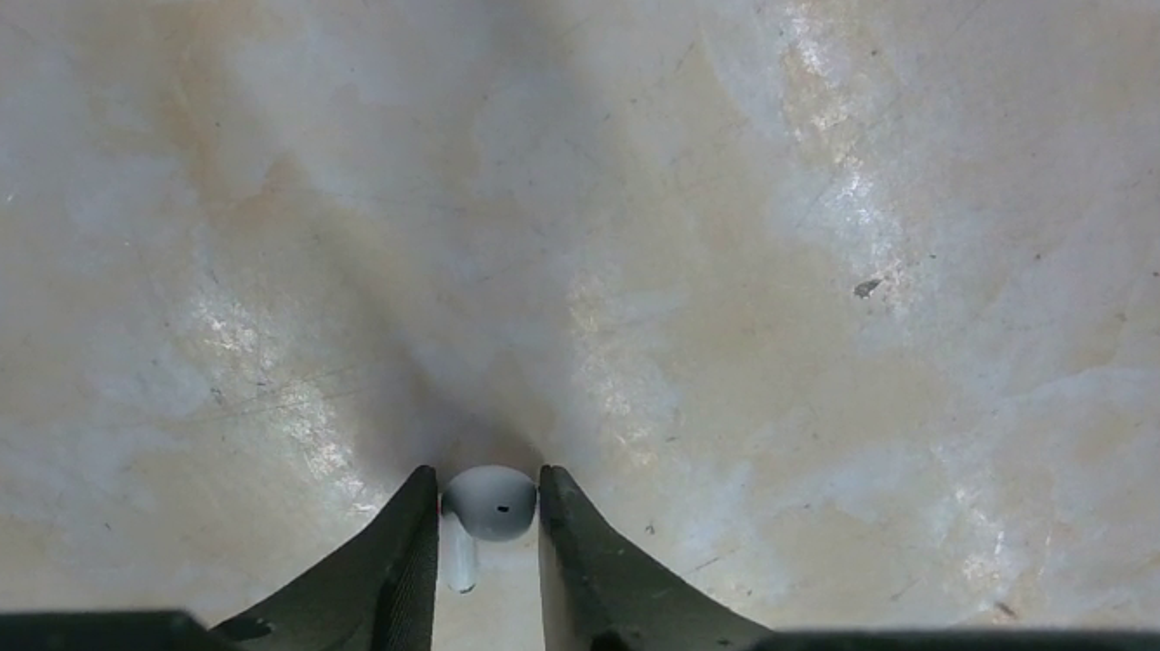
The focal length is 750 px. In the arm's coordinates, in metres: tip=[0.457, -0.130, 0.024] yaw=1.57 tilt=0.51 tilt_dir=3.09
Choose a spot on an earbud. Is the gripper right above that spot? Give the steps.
Earbud: at (488, 502)
Spot straight below the gripper: (489, 485)
Offset right in the picture: about 0.000 m
Offset up in the picture: about -0.003 m
Picture right, in the arm's axes = (cos(yaw), sin(yaw)) = (cos(1.57), sin(1.57)) = (0.001, 1.000)
Picture up, in the arm's axes = (-sin(yaw), cos(yaw)) = (-1.000, 0.001)
Move = offset right * picture right + offset up * picture up = 0.000 * (0.001, 1.000) + (-0.003) * (-1.000, 0.001) = (0.003, 0.000) m
Goal = tip + move = (0.457, -0.130) + (0.003, 0.000) = (0.460, -0.130) m
Distance to move = sqrt(0.003^2 + 0.000^2) = 0.003 m
Lined up (within 0.02 m)? 0.003 < 0.02, so yes
